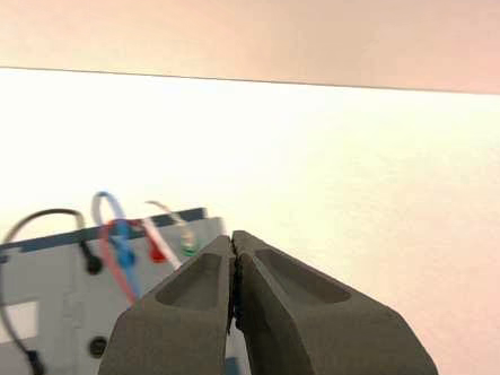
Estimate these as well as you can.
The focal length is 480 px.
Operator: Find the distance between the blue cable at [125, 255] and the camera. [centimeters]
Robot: 33.4
